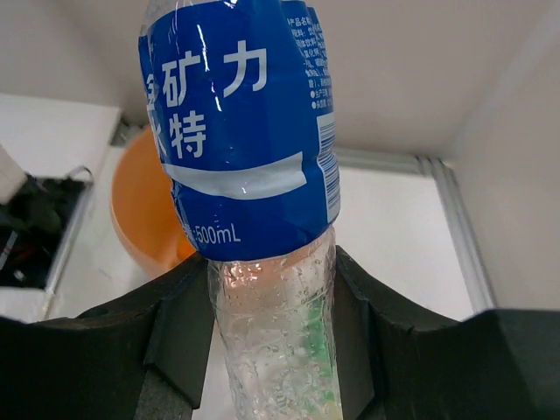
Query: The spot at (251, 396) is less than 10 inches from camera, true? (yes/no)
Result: yes
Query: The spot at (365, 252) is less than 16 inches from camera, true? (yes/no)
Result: no
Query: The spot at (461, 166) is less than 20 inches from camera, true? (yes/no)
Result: no
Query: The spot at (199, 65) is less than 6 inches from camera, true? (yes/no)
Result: yes
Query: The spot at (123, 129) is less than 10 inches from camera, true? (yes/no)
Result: no
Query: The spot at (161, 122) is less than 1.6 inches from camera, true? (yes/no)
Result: no
